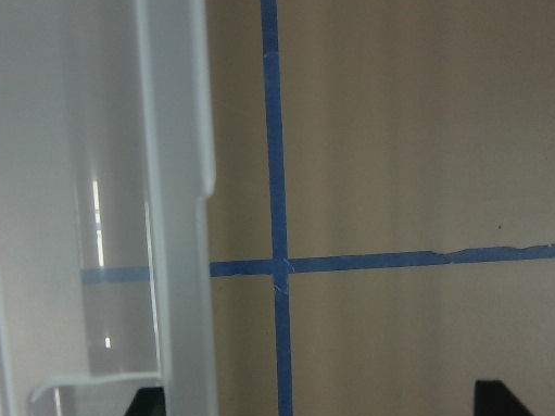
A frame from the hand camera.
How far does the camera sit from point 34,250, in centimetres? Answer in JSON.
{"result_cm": 32.2}
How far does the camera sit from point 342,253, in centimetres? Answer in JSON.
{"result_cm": 33.7}
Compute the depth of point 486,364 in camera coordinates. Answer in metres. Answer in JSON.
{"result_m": 0.354}
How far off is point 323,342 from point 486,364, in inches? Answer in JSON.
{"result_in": 4.6}
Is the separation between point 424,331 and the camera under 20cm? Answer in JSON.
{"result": false}
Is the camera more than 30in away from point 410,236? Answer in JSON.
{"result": false}
